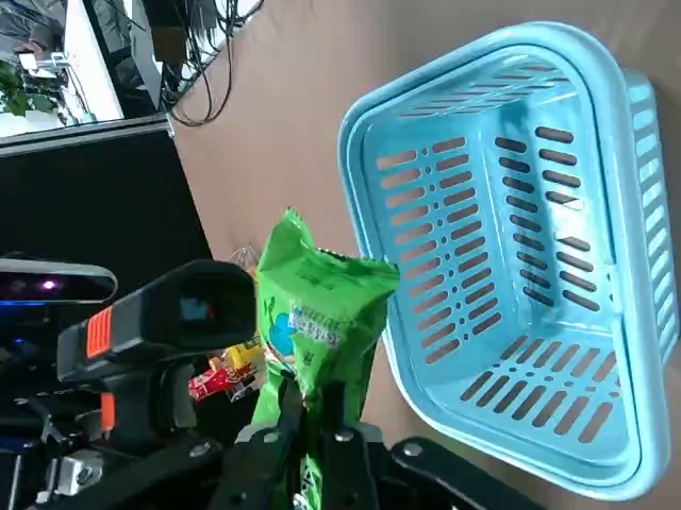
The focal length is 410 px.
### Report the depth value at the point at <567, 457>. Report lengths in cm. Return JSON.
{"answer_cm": 31.1}

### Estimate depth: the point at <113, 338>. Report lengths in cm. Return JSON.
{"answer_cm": 18.1}

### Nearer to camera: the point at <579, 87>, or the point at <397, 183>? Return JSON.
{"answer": "point at <579, 87>"}

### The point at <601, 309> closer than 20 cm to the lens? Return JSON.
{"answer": false}

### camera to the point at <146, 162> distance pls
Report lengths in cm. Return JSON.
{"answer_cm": 124.4}

